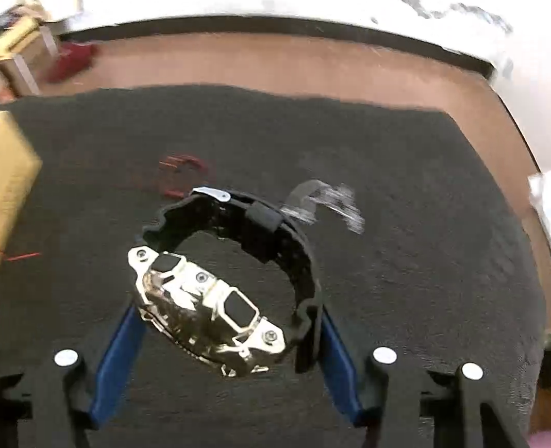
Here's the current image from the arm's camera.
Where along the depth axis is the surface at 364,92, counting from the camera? 119.5 centimetres.
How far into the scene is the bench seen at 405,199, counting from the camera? 36.2 centimetres.
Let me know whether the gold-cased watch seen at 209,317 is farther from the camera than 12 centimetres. No.
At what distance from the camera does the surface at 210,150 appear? 38.0 centimetres.
